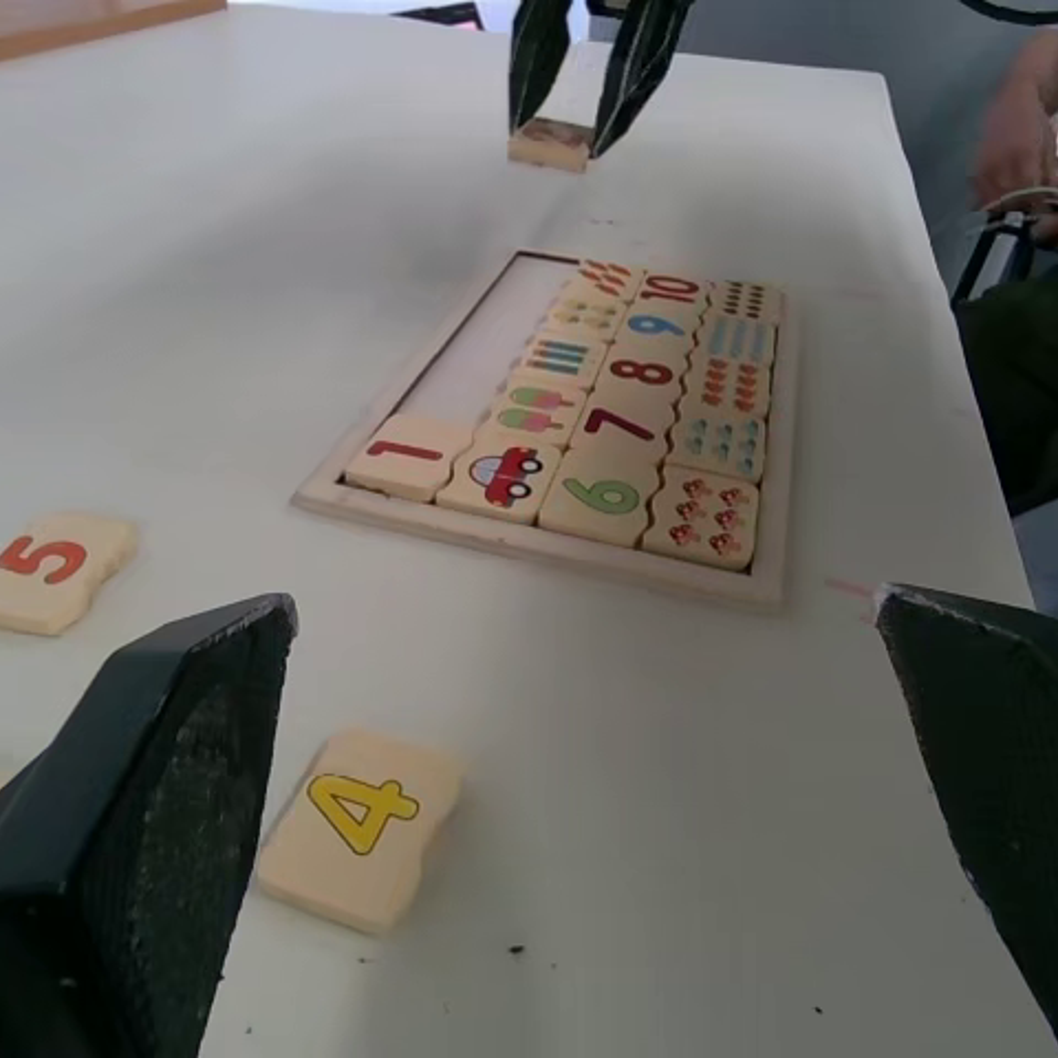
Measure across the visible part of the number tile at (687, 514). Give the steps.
Actual size ≈ 2.8 cm
Opposite edges: (650, 506), (755, 529)
Apparent size = sqrt((755 - 650)^2 + (529 - 506)^2) = 107 px
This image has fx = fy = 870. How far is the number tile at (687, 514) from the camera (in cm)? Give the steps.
Distance from the camera = focal length * actual size / apparent size = 870 * 2.8 / 107 = 22.8 cm
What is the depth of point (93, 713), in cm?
6.6
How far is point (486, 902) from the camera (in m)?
0.148
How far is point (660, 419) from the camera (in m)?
0.270
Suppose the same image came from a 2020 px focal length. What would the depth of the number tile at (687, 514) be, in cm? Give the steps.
Distance from the camera = focal length * actual size / apparent size = 2020 * 2.8 / 107 = 52.9 cm
